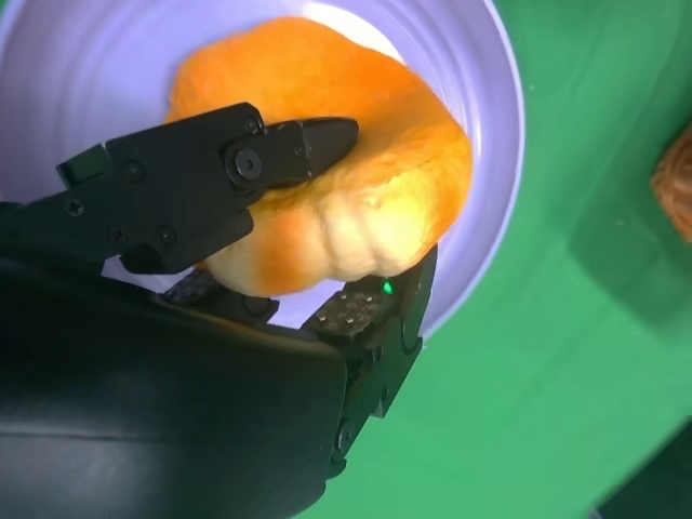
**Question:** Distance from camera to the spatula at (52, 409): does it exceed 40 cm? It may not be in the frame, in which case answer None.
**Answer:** None

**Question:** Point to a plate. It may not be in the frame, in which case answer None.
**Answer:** (476, 97)

